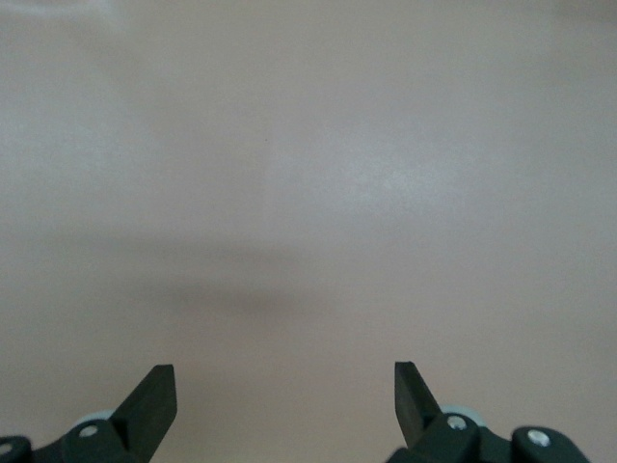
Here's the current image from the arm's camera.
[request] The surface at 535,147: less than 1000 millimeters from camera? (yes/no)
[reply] Yes.
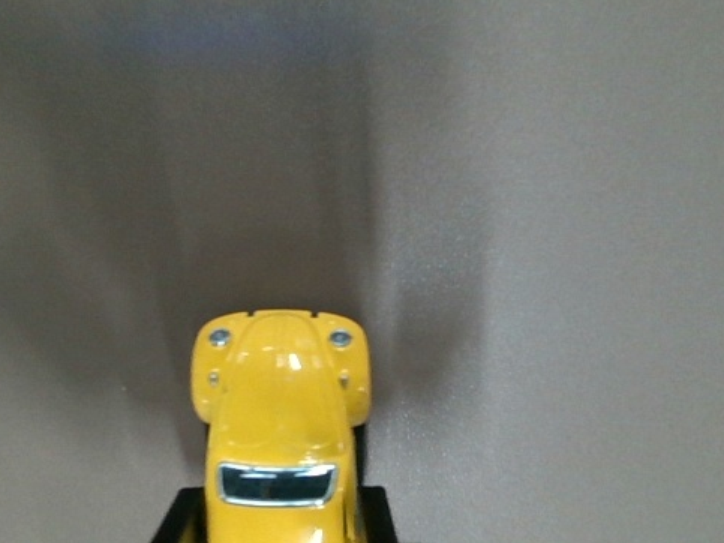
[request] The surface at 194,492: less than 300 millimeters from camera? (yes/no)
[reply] Yes.
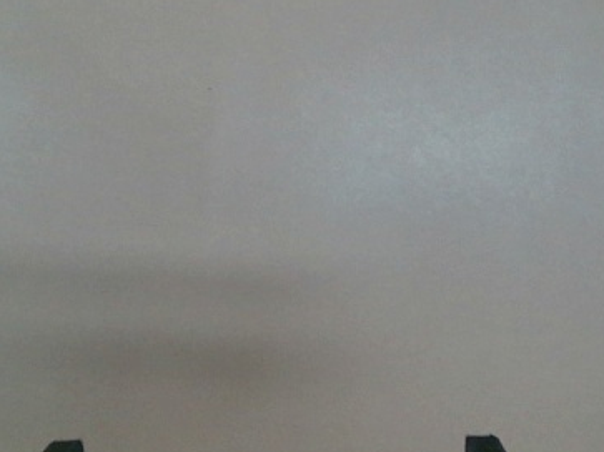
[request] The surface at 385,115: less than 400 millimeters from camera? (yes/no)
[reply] No.
